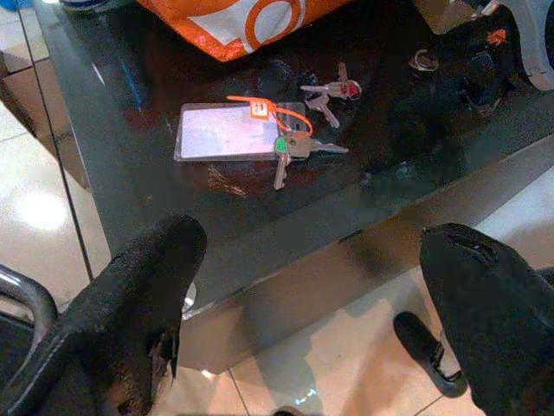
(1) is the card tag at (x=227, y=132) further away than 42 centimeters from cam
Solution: Nope
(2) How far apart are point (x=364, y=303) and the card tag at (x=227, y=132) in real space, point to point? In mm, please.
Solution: 625
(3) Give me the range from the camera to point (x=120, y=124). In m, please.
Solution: 0.303
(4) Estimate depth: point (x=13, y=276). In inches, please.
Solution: 15.6
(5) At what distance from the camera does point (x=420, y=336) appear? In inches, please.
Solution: 29.0
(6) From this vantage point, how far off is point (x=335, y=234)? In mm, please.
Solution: 260
